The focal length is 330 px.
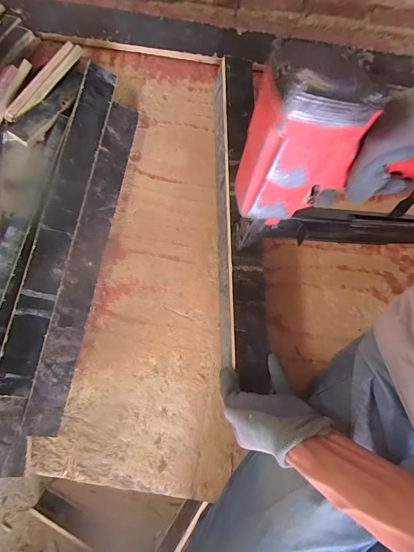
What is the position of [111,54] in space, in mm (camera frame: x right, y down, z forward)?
(-170, -394, 587)

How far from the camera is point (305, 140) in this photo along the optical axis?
253 mm

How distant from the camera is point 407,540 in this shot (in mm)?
247

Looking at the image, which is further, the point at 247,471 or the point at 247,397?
the point at 247,471

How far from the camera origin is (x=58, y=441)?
0.449 meters

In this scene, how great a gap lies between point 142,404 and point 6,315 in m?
0.218

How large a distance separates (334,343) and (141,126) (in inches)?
18.31

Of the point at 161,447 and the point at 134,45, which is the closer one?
the point at 161,447

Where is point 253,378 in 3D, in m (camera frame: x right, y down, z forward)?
(0.059, 0.130, 0.419)

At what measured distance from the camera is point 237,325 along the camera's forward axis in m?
0.429

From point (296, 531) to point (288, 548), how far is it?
22mm

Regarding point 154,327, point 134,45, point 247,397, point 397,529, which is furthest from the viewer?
point 134,45

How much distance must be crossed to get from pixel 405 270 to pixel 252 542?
430 millimetres

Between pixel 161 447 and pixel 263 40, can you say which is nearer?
pixel 161 447

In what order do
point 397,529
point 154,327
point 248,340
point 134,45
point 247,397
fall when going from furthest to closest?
point 134,45, point 154,327, point 248,340, point 247,397, point 397,529

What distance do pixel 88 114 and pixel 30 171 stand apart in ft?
0.413

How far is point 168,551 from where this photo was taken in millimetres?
960

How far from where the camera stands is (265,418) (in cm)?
33.3

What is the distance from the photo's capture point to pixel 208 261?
508 millimetres

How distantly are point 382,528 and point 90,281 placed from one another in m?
0.427

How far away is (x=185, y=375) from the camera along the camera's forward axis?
0.469m

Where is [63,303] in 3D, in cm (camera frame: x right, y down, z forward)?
(-20.1, 3.8, 46.1)

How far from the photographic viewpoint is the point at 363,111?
0.768 ft
